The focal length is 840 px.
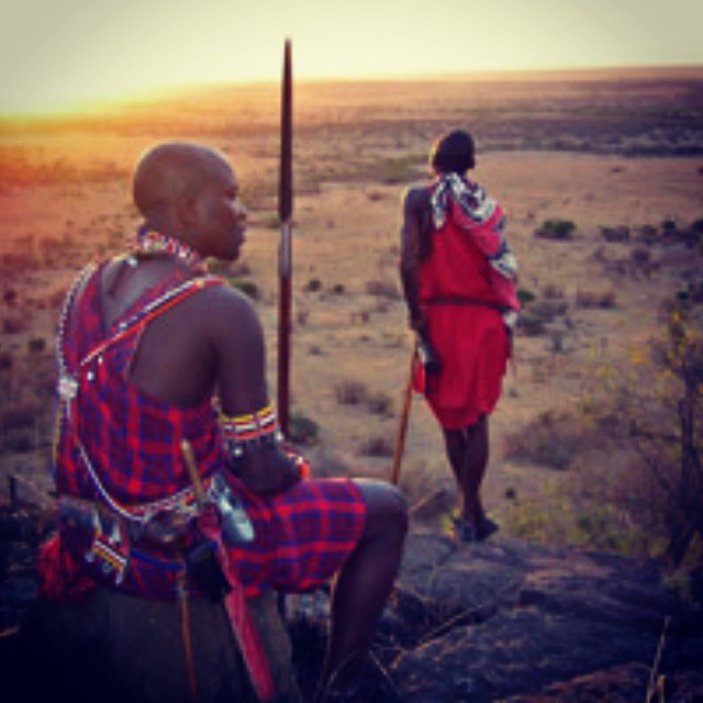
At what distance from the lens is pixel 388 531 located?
255 centimetres

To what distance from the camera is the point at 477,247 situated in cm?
430

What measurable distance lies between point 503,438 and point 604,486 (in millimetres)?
1572

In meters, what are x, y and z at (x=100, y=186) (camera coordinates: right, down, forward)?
(-8.81, -5.80, 29.64)

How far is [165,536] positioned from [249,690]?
2.05 feet

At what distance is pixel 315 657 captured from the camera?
3023mm

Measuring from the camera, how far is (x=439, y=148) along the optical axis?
4.28m

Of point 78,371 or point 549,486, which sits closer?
point 78,371

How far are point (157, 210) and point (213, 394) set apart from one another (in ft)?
1.77

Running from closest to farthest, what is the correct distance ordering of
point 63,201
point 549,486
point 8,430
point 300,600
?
1. point 300,600
2. point 549,486
3. point 8,430
4. point 63,201

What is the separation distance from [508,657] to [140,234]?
180 cm

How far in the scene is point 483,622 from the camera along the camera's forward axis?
3.15 metres

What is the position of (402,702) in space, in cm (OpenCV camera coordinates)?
(16, 109, 261)

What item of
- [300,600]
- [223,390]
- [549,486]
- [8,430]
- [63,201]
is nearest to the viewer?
[223,390]

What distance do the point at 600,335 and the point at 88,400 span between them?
9.09 metres

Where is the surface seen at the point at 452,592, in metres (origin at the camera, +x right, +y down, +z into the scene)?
(0.42, 1.00, 3.50)

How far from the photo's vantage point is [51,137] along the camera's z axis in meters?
58.7

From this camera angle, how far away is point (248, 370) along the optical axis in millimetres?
2178

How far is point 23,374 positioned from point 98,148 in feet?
141

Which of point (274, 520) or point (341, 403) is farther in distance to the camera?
point (341, 403)

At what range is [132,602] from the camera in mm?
2465

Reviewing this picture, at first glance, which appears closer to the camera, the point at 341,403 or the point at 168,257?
the point at 168,257

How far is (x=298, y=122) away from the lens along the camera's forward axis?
2950 inches
